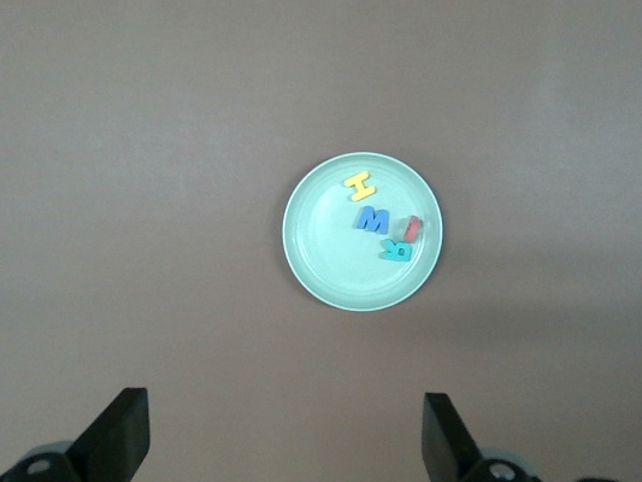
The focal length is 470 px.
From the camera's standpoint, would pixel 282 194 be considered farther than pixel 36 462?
Yes

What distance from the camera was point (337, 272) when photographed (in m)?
0.61

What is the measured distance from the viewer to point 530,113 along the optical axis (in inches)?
23.44

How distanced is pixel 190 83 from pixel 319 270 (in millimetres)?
294

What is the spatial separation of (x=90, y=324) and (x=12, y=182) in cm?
21.7

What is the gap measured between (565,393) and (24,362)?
2.417 ft

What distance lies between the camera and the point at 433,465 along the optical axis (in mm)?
138

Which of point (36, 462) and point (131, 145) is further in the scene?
point (131, 145)

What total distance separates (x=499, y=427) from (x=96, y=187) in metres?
0.63

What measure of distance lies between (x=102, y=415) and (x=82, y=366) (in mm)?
580

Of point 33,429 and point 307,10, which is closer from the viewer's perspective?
point 307,10

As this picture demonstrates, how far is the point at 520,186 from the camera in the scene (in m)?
0.60

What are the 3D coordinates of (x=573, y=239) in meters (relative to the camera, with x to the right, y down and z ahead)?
(0.329, -0.002, 0.608)

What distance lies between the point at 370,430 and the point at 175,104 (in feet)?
1.66

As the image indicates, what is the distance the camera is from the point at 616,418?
627mm

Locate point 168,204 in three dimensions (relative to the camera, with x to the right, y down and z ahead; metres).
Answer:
(-0.202, -0.049, 0.614)

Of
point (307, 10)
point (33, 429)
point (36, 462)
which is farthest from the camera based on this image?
point (33, 429)

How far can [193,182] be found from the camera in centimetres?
61.1

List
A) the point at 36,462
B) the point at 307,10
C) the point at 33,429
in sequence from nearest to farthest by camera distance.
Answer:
the point at 36,462, the point at 307,10, the point at 33,429

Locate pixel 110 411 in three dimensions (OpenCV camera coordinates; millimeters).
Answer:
(-62, 50, 136)

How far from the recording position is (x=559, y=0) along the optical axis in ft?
1.92

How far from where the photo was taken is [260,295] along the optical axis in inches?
24.47

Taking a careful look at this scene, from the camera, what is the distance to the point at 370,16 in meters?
0.59
